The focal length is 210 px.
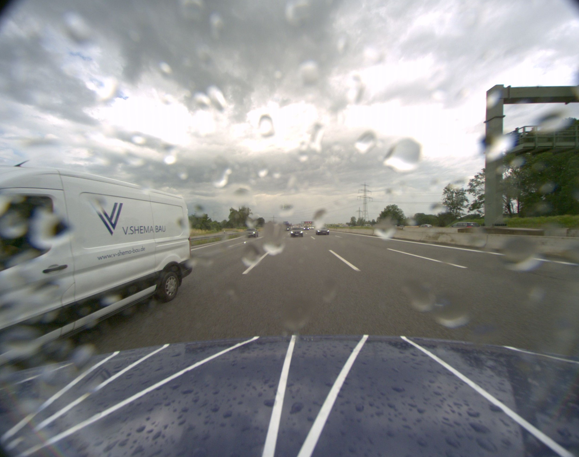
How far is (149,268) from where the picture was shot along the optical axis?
4017mm

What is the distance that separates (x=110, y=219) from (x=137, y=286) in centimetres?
122

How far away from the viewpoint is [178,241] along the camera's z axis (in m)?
5.12

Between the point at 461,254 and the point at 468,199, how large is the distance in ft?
283

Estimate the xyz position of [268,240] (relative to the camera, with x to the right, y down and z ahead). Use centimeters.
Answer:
(-245, 145, 2483)

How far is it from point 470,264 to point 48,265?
37.2ft

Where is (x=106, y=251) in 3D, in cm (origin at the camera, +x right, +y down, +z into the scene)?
(-267, 33, 316)

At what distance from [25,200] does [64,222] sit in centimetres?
41

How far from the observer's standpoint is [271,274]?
7493 mm

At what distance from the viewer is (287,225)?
244 feet

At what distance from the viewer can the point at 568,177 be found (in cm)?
5472

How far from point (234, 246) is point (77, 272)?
1637 centimetres

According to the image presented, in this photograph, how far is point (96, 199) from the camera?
3.09 m

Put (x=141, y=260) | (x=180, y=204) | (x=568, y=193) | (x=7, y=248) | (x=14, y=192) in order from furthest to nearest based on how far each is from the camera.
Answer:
(x=568, y=193), (x=180, y=204), (x=141, y=260), (x=7, y=248), (x=14, y=192)

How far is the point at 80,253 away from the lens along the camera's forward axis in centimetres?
279

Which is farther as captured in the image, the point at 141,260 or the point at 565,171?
the point at 565,171

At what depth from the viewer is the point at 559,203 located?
212 feet

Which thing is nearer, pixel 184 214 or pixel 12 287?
pixel 12 287

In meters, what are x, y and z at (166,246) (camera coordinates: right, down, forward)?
(-2.60, 0.38, 4.56)

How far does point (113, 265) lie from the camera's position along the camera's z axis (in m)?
3.24

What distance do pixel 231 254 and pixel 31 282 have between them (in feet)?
37.0

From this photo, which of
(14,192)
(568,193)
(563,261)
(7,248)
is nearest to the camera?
(14,192)

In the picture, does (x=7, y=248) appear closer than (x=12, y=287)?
No
